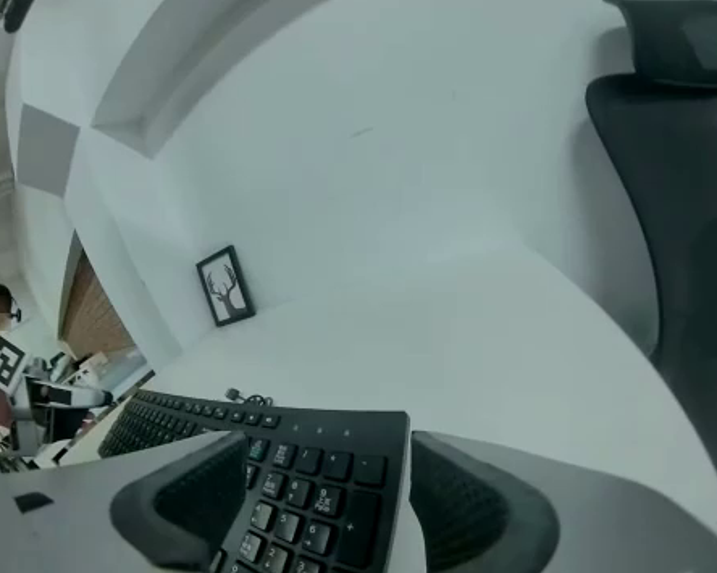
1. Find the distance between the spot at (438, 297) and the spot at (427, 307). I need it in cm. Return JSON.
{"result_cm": 3}
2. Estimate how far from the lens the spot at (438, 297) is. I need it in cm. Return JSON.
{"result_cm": 34}
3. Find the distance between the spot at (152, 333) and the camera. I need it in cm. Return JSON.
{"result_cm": 58}
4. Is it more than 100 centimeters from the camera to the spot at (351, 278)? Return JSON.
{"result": false}
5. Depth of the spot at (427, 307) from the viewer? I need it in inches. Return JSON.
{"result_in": 13}
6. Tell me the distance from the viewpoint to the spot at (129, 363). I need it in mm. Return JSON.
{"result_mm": 777}
